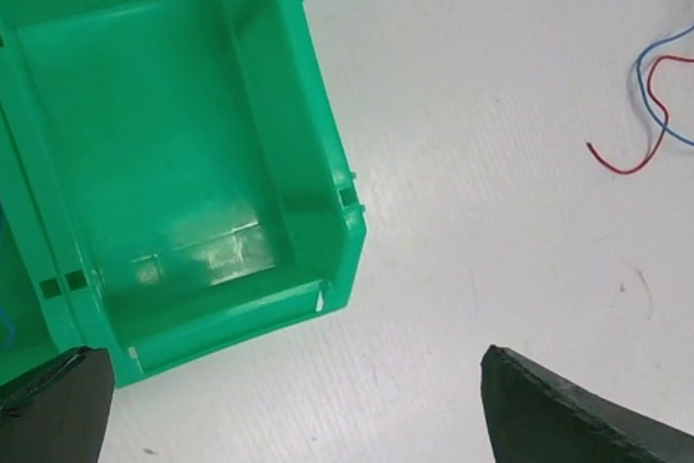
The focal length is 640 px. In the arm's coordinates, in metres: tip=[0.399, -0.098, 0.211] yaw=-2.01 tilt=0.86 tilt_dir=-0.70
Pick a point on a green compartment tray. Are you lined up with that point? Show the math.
Green compartment tray: pixel (141, 25)
Where the gripper would land, going straight down: (202, 310)
Gap right in the image ~ -0.024 m
Gap up in the image ~ 0.136 m
Image right, in the arm's axes = (cos(yaw), sin(yaw)) = (cos(-2.01), sin(-2.01)) = (-0.425, -0.905)
Image up, in the arm's axes = (-sin(yaw), cos(yaw)) = (0.905, -0.425)
Move = gap right * image right + gap up * image up = -0.024 * (-0.425, -0.905) + 0.136 * (0.905, -0.425) = (0.133, -0.036) m
New position = tip + move = (0.399, -0.098) + (0.133, -0.036) = (0.532, -0.134) m
Length of the move = sqrt(0.133**2 + (-0.036)**2) = 0.138 m
Lined up (within 0.02 m)? 0.138 >= 0.02, so no
